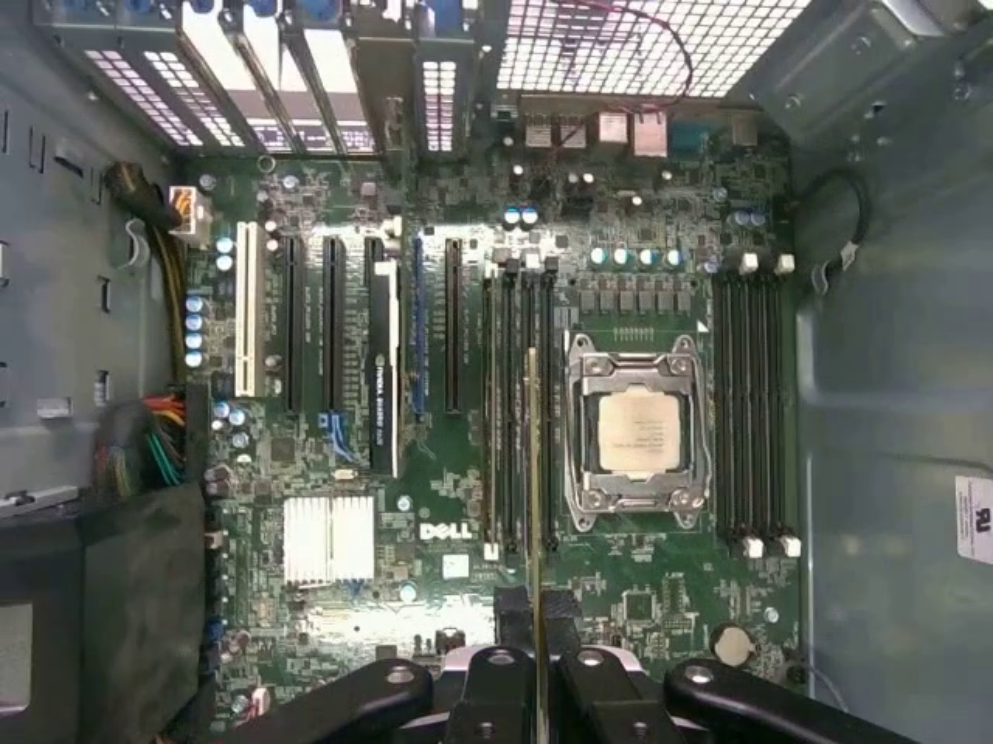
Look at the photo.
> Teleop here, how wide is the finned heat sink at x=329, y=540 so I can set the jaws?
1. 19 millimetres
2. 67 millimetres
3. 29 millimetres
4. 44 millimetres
4.
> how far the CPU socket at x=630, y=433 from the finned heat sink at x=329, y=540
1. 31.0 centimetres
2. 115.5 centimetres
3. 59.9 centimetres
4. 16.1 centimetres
4.
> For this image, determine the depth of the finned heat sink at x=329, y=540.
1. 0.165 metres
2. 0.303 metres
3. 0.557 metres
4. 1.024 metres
2.
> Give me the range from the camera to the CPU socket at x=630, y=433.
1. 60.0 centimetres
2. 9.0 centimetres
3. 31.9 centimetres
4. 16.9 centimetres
3.
